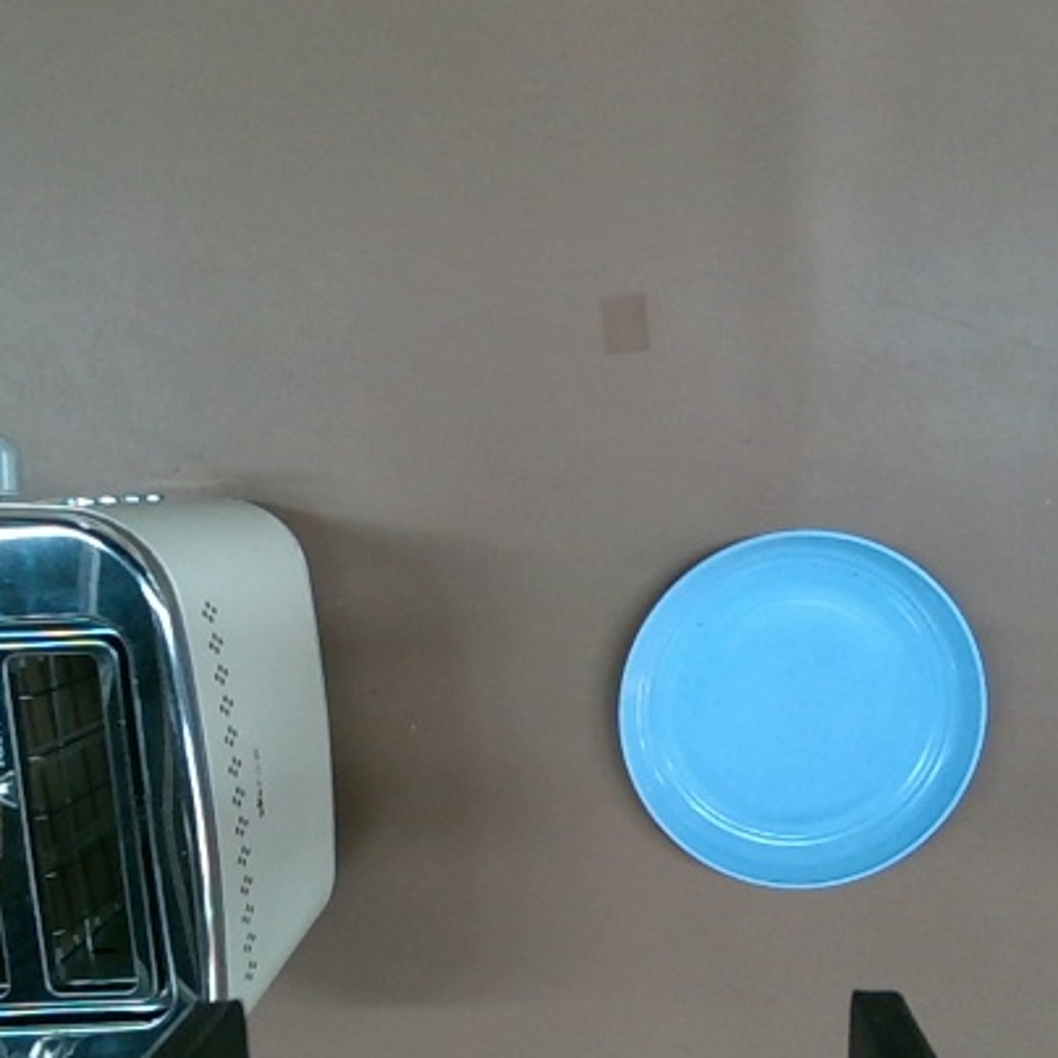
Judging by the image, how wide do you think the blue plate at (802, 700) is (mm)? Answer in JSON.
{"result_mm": 197}

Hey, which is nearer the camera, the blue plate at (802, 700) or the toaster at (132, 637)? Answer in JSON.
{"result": "toaster"}

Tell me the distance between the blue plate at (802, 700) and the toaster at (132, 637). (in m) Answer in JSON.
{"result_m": 0.339}

